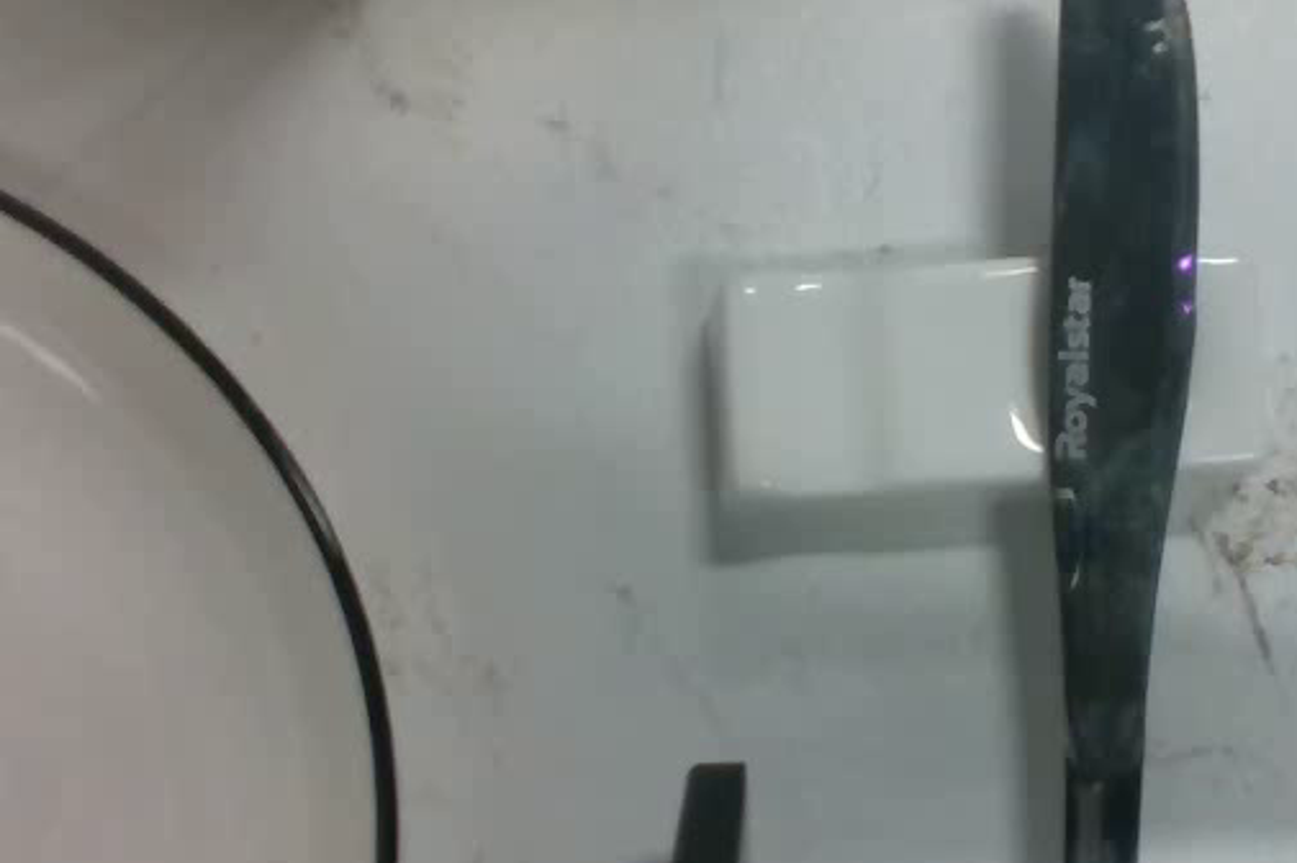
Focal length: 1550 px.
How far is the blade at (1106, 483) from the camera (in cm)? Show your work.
Actual size ≈ 1.5 cm
Opposite edges: (1050, 482), (1171, 485)
Apparent size = √((1171 − 1050)² + (485 − 482)²) = 121 px
Depth = focal length × actual size ÷ apparent size = 1550 × 1.5 ÷ 121 = 19.2 cm
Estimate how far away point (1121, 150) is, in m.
0.200
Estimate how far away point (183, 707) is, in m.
0.207
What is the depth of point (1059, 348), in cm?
20.2
